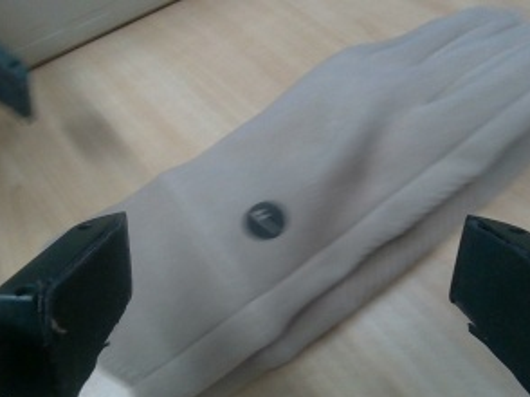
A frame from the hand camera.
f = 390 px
**Question:** Say the depth of the small dark round button. Answer in millimeters.
**Answer:** 140 millimeters

**Question:** Grasp planning: width of the small dark round button, in millimeters?
**Answer:** 13 millimeters

